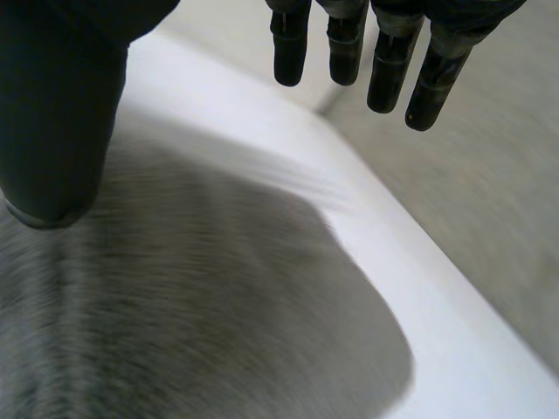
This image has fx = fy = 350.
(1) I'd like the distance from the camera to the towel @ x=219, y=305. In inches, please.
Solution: That's 8.5 in.
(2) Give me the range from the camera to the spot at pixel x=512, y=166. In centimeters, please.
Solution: Approximately 58.3 cm.
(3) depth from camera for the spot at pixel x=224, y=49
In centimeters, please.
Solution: 67.6 cm or so.
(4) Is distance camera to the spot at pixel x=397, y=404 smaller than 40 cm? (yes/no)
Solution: Yes
